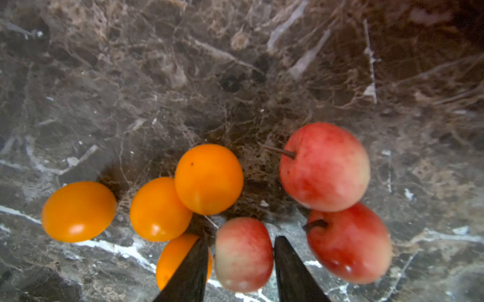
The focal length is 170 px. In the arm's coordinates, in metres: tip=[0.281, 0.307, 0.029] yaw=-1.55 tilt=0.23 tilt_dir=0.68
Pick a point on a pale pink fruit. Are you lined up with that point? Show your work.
Pale pink fruit: pixel (244, 254)
Going straight down, the gripper lands at: (242, 246)
Offset right in the picture: about 0.003 m
Offset up in the picture: about 0.008 m (as if seen from straight overhead; perspective puts the point's pixel below the landing spot)
Picture right, in the arm's axes = (cos(yaw), sin(yaw)) = (cos(-1.55), sin(-1.55)) = (0.021, -1.000)
Picture up, in the arm's axes = (-sin(yaw), cos(yaw)) = (1.000, 0.021)
Move = offset right * picture right + offset up * picture up = 0.003 * (0.021, -1.000) + 0.008 * (1.000, 0.021) = (0.008, -0.003) m
New position = tip + move = (0.281, 0.307) + (0.008, -0.003) = (0.289, 0.304) m
Distance to move = sqrt(0.008^2 + (-0.003)^2) = 0.009 m
Lined up (within 0.02 m)? 0.009 < 0.02, so yes
